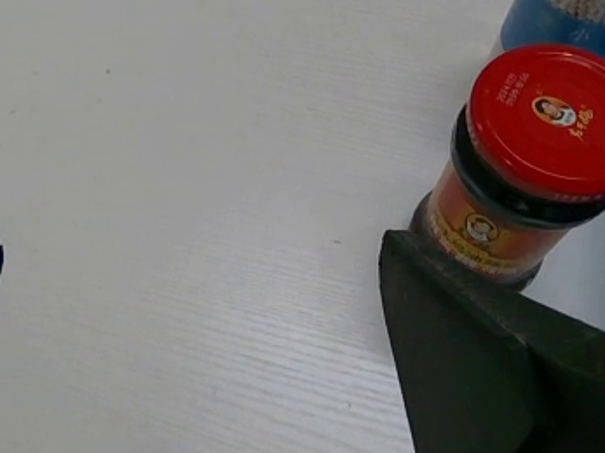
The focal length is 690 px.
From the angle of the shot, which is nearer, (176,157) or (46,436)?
(46,436)

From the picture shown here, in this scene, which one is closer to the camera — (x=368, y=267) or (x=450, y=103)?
(x=368, y=267)

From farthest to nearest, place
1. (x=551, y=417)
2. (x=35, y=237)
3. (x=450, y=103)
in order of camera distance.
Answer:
(x=450, y=103)
(x=35, y=237)
(x=551, y=417)

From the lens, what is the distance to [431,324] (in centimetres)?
11.9

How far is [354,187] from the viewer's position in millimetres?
396

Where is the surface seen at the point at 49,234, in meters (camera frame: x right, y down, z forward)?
(-0.142, 0.005, 0.372)

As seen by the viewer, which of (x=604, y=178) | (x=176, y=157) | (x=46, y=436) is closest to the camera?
(x=604, y=178)

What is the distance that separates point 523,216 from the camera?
0.888ft

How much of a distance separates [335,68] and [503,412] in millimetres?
360

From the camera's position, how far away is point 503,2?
1.510 ft

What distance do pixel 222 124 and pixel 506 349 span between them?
1.101 feet

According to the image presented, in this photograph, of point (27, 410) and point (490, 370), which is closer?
point (490, 370)

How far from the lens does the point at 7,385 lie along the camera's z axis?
337 millimetres

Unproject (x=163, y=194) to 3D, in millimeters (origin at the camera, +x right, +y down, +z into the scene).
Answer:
(-80, -19, 386)

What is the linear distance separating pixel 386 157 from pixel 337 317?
0.101 metres

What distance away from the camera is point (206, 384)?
1.130ft

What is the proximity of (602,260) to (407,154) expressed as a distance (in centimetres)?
11.6

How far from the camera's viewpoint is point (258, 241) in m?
0.378

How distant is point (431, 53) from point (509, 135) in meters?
0.199

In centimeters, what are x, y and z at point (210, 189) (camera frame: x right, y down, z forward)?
(-5.3, -2.2, 38.9)

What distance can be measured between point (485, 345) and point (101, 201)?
32.0 cm

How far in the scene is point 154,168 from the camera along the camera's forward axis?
1.289 ft

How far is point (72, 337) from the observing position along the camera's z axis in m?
0.349
